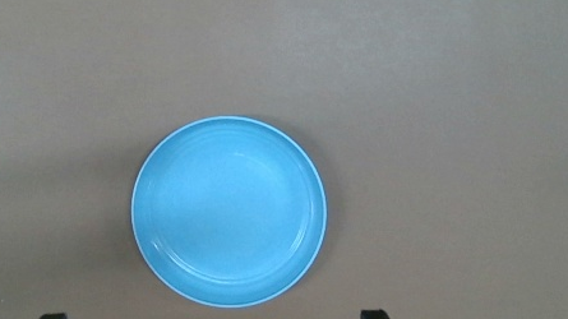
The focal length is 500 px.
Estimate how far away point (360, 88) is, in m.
0.506
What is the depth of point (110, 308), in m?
0.539
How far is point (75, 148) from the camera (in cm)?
52.3
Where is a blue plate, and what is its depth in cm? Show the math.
Pixel: (227, 193)
Edges: (132, 211), (326, 211)
Size in pixels = 326 − 132 = 194 px
True size ≈ 19.7 cm
Depth = focal length × true size / size in pixels = 500 × 19.7 / 194 = 50.8 cm
